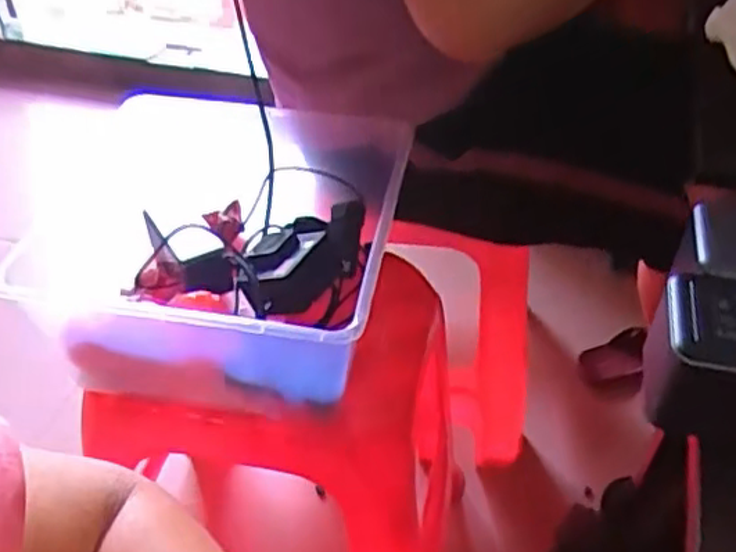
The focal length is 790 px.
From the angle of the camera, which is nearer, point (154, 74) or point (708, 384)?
point (708, 384)

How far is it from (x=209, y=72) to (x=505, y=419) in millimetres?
1169

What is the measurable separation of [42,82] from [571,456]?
1552 mm

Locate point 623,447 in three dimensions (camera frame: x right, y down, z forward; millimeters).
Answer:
(419, 281, 1290)

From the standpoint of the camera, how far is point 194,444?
2.418ft

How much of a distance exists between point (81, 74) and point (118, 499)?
5.925 feet

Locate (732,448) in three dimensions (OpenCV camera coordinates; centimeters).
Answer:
(15.7, 7.4, 33.8)

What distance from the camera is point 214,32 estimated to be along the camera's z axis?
185.9 centimetres

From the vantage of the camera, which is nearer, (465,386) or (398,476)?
(398,476)

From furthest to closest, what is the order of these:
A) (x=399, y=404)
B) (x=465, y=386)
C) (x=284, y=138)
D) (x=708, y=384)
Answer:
(x=465, y=386) → (x=284, y=138) → (x=399, y=404) → (x=708, y=384)

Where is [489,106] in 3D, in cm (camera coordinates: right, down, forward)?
(14.3, -19.9, 93.2)

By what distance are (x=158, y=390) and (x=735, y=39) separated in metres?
0.536

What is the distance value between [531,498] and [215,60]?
126.6cm

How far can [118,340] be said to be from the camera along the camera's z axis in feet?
2.029

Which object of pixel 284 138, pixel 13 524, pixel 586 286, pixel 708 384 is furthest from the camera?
pixel 586 286

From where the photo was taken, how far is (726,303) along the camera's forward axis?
0.331 meters

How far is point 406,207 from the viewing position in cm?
86.3

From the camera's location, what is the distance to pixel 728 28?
566 millimetres

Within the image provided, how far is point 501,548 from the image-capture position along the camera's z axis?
3.646 ft

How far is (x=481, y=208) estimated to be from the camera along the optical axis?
87.8cm

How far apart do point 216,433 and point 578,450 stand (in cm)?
78.8

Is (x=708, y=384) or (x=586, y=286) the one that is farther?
(x=586, y=286)

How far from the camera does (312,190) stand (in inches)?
32.72
